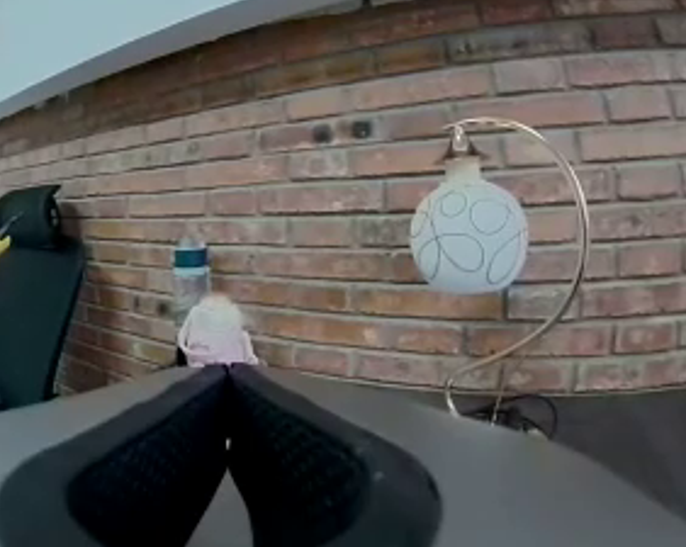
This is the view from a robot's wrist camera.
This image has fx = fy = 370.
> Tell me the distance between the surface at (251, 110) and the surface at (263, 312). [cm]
About 39.3 cm.
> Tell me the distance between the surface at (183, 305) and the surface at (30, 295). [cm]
About 46.2 cm.
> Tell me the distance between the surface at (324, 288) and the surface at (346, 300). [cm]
About 4.3 cm.
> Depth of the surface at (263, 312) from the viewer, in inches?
About 27.7 in.
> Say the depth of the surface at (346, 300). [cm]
About 65.7 cm.
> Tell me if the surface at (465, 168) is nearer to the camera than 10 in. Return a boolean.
False
